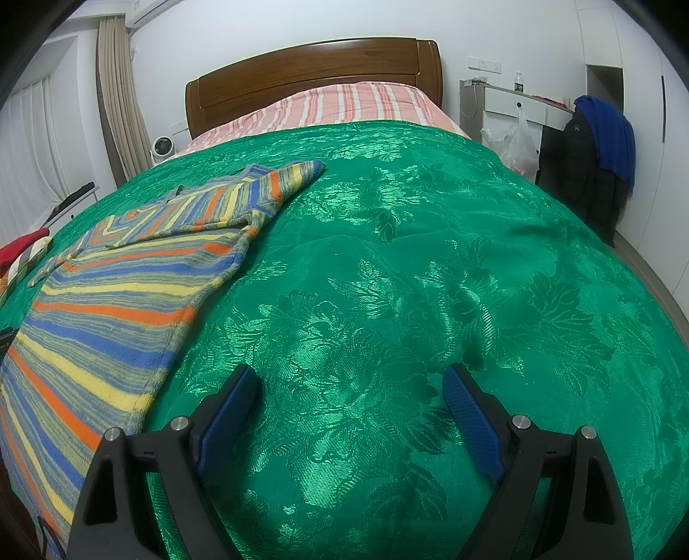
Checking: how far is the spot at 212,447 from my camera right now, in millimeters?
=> about 62 mm
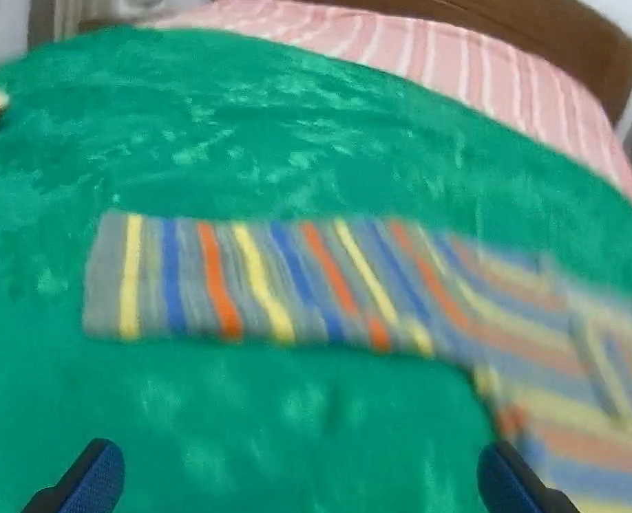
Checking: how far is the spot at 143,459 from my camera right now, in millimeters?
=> about 147 mm
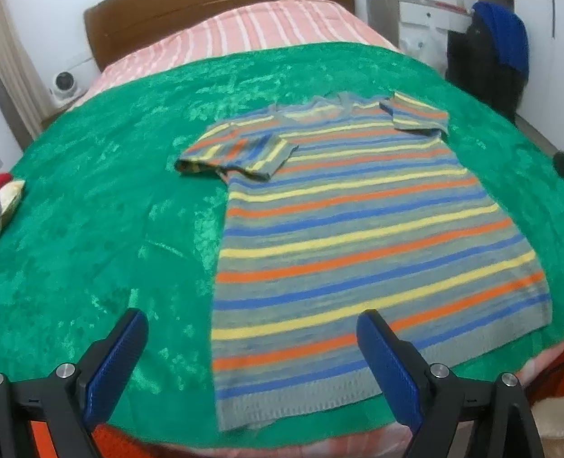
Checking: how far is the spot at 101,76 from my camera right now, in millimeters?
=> about 1273 mm
